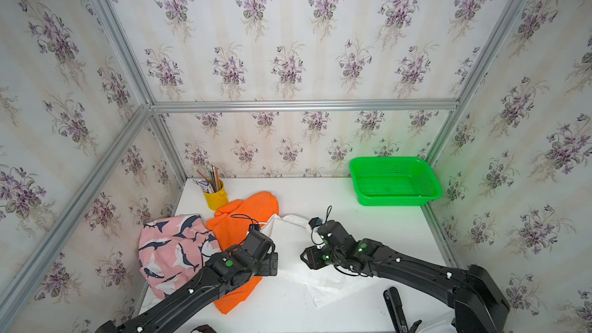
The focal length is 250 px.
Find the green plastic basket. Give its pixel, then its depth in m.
(378, 181), 1.227 m
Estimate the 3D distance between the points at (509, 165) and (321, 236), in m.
0.665
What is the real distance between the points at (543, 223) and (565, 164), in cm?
16.2
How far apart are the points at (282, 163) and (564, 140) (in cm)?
95.2
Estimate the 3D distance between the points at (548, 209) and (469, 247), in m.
0.323
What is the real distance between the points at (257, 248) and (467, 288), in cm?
45.3
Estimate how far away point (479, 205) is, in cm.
91.0
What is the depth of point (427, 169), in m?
1.181
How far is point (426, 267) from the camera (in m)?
0.502
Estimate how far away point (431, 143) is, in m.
1.135
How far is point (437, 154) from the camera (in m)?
1.137
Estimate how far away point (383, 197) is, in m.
1.066
